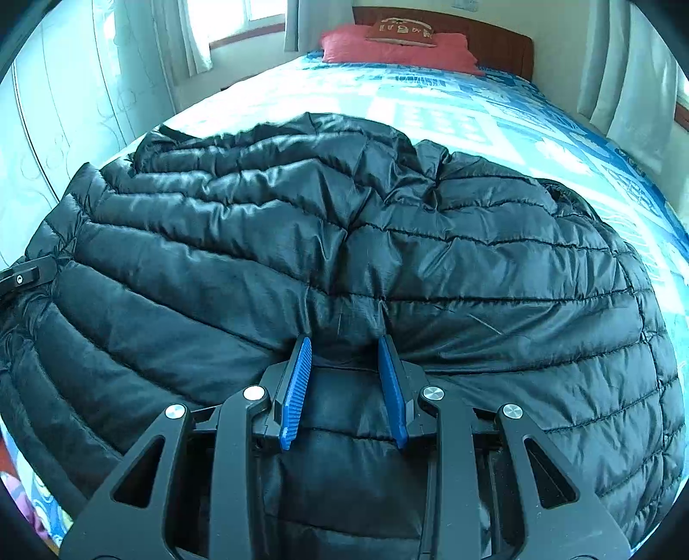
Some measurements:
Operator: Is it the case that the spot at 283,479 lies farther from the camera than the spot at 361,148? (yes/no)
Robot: no
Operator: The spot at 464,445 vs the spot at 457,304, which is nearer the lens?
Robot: The spot at 464,445 is in front.
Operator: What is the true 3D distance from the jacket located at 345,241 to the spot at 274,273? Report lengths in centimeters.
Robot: Looks like 4.0 centimetres.
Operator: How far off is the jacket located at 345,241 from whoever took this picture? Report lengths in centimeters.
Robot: Close to 13.6 centimetres.
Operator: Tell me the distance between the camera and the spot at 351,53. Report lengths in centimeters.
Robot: It's 95.2 centimetres away.
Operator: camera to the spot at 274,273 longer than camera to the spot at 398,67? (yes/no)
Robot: no
